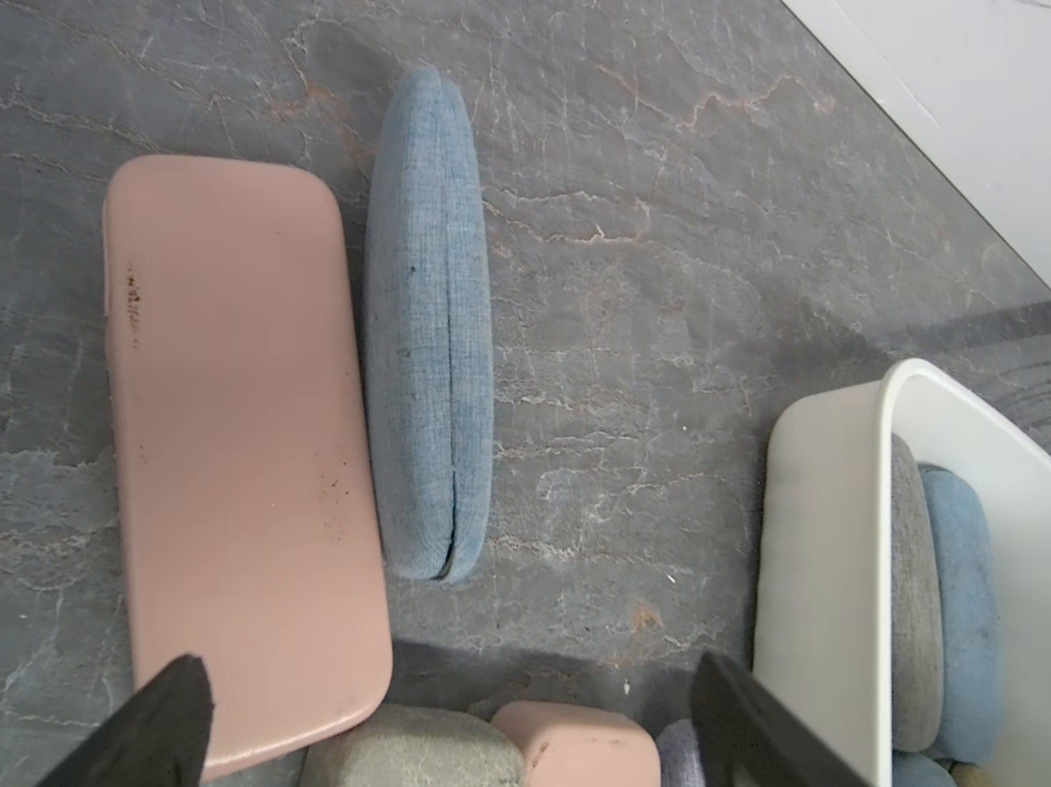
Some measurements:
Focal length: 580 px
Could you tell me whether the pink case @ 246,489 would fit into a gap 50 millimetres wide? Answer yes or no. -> no
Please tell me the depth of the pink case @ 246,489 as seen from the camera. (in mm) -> 164 millimetres
